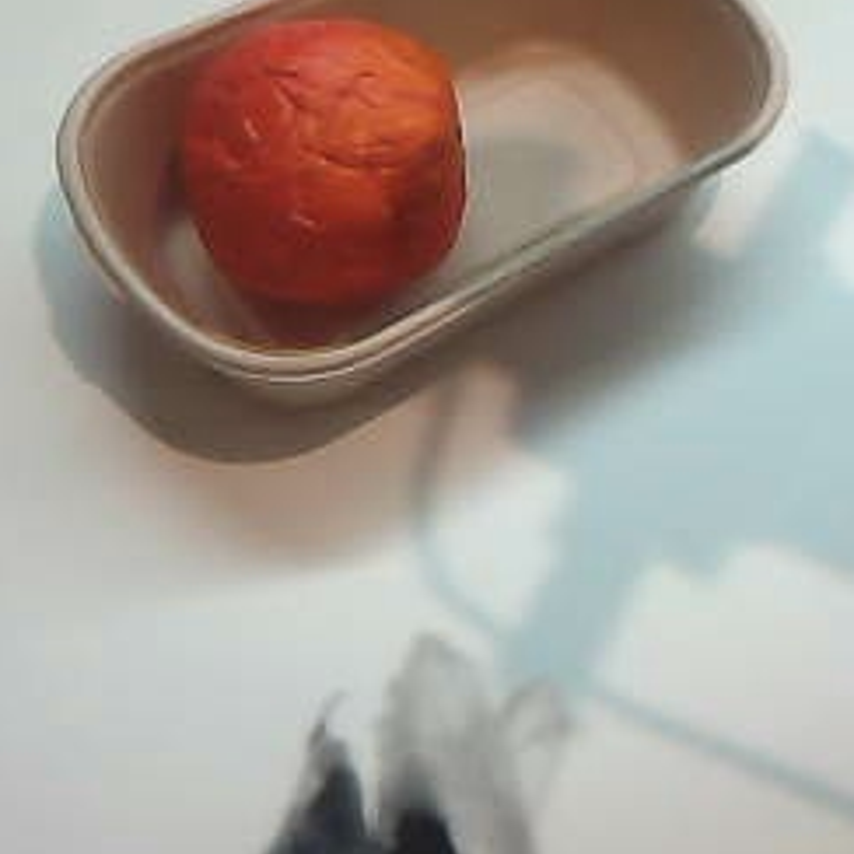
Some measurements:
Q1. I'm wondering whether the orange @ column 327, row 120 is less wide than 3 cm. Reply YES or NO.
A1. NO.

